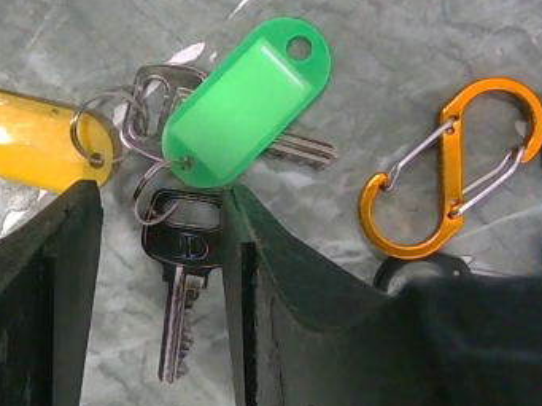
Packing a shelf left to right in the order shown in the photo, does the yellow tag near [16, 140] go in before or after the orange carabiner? Before
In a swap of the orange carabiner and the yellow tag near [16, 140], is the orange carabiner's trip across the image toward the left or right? Left
